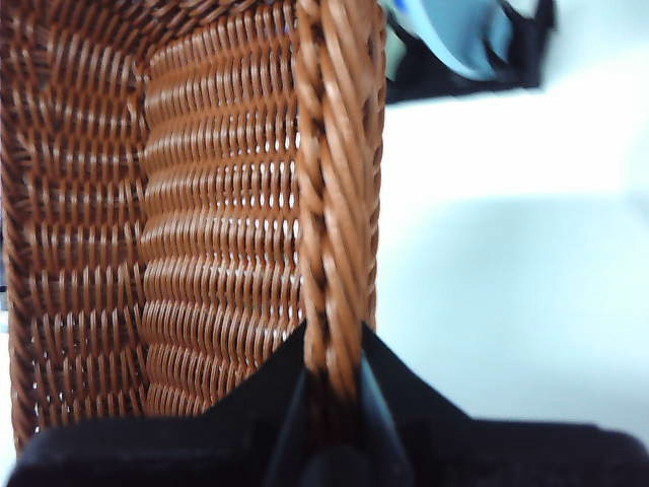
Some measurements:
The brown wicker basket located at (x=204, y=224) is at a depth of 211 mm.
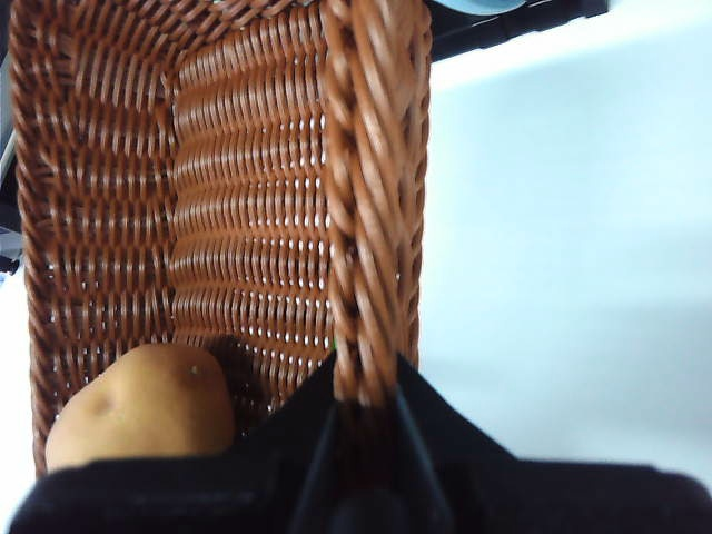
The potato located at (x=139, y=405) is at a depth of 177 mm.
